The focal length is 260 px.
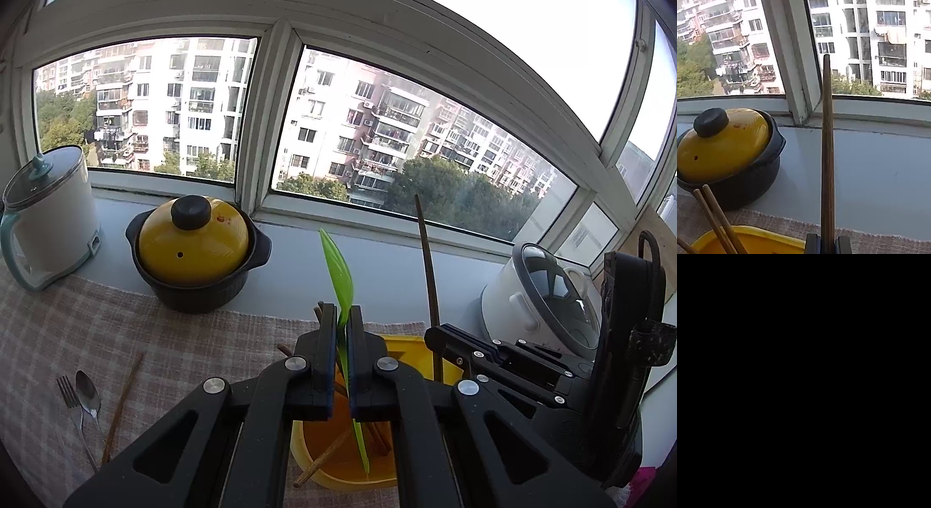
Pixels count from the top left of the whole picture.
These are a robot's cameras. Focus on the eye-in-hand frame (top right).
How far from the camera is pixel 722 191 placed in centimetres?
31.2

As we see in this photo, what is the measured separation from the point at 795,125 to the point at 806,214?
20.7 centimetres

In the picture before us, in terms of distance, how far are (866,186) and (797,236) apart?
0.117m

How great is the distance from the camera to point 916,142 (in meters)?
0.397

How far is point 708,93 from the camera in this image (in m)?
0.630

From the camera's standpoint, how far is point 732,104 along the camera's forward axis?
580 mm

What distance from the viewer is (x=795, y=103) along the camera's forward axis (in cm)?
47.1

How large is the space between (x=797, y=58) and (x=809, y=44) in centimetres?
3.3

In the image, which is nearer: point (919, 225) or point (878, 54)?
point (919, 225)

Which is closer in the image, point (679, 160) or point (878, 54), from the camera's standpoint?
point (679, 160)

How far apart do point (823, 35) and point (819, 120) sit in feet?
0.516

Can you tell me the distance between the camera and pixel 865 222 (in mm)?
297

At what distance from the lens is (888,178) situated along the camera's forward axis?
0.348 m

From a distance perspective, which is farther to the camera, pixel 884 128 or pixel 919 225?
pixel 884 128

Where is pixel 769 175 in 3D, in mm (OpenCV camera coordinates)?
(-47, 64, 348)

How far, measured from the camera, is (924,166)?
13.92 inches

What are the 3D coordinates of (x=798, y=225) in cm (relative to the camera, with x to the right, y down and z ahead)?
(-0.8, 12.2, 31.2)
